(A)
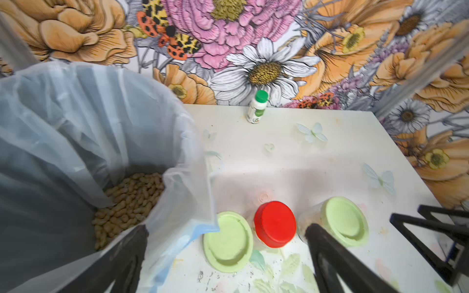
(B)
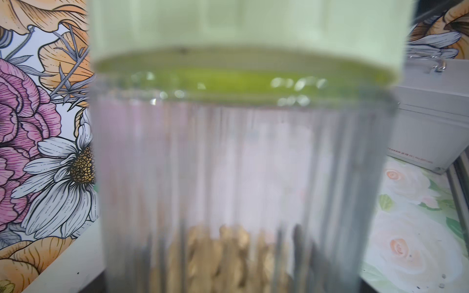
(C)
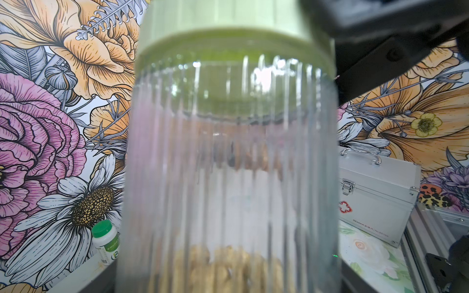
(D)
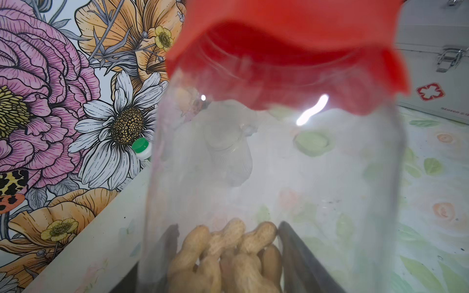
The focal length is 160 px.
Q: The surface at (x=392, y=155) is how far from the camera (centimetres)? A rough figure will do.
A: 33
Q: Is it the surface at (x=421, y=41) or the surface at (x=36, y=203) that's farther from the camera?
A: surface at (x=36, y=203)
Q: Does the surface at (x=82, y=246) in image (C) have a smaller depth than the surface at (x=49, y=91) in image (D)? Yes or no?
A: no
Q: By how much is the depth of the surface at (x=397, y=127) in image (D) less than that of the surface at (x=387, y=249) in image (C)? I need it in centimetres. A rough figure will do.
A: 6
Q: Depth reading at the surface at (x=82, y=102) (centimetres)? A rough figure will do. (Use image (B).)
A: 39
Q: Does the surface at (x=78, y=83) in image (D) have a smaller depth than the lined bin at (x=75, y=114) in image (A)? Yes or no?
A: no
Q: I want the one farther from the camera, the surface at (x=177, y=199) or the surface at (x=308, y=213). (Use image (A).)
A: surface at (x=308, y=213)
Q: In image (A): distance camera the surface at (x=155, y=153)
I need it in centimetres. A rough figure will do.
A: 33
